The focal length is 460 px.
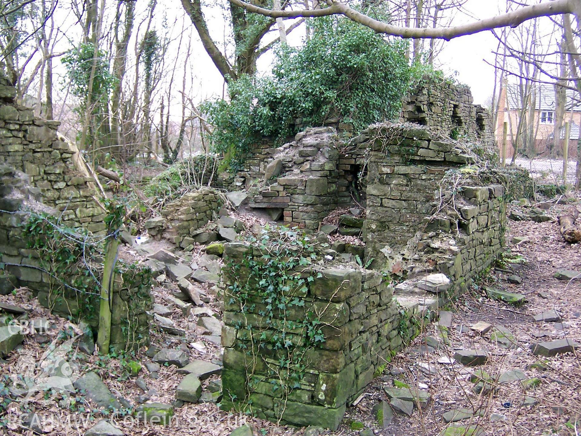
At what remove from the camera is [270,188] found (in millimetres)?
10352

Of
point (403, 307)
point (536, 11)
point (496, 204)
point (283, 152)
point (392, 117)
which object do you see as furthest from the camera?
point (392, 117)

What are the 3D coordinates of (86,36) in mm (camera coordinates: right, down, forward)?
(-6061, -5404, 13547)

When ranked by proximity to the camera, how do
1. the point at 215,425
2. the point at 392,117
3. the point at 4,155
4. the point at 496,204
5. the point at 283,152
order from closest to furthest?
the point at 215,425, the point at 4,155, the point at 496,204, the point at 283,152, the point at 392,117

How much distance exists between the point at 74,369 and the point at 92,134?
1185cm

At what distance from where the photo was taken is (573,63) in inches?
125

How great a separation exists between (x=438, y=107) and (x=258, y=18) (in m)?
7.36

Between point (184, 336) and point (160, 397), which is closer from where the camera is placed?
point (160, 397)

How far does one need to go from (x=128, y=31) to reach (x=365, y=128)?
34.0 ft

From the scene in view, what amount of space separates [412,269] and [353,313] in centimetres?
297

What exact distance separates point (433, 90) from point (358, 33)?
2.63 meters

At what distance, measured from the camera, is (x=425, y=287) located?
6.18 metres

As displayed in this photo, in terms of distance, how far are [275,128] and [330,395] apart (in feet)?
32.6

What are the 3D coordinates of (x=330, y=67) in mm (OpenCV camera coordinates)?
(1083, -4075, 12305)

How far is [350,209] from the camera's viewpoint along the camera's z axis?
33.0 ft

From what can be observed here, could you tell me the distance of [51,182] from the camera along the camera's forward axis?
7043mm

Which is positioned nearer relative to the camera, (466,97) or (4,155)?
(4,155)

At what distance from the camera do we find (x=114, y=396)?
14.8 ft

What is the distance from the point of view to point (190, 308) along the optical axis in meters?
6.84

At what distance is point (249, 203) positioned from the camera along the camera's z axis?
10.7 m

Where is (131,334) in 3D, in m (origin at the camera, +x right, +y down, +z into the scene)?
(-1.86, 1.37, 5.33)

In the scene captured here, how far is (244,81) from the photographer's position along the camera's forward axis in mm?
14078

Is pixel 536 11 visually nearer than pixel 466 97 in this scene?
Yes
